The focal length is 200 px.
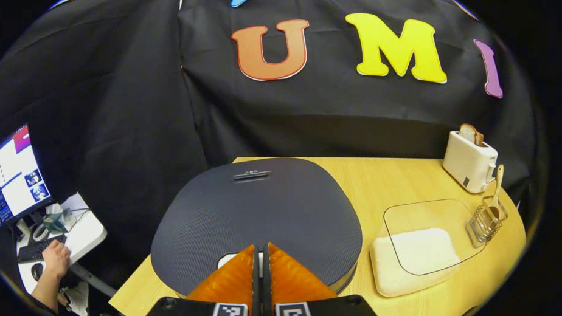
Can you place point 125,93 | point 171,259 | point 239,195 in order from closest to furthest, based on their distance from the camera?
point 171,259 < point 239,195 < point 125,93

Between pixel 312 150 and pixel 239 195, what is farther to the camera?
pixel 312 150

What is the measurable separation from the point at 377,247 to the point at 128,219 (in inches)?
37.43

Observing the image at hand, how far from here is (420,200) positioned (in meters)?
0.408

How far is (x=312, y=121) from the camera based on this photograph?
70.2cm

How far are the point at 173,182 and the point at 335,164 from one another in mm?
711

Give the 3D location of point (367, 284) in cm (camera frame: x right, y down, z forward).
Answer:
(14.8, 22.7, 22.9)

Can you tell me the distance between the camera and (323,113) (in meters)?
0.674

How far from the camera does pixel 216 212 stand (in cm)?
18.9

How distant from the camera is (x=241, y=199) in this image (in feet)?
0.684

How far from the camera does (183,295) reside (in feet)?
0.328

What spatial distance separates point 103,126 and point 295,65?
794 millimetres

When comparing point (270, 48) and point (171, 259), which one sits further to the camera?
point (270, 48)

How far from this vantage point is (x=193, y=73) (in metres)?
0.709

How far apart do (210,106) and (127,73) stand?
0.428m

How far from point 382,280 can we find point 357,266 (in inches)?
2.62

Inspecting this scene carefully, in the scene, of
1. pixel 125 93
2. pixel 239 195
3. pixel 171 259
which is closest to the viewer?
pixel 171 259

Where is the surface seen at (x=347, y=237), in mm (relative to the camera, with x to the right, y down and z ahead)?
(59, 77, 148)

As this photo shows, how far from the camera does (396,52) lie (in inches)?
18.61

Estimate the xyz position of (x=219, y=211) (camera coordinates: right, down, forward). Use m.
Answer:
(-0.065, 0.064, 0.191)

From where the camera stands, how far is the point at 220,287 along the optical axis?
0.078 metres

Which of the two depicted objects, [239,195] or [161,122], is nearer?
[239,195]

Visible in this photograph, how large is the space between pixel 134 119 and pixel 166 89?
0.675ft
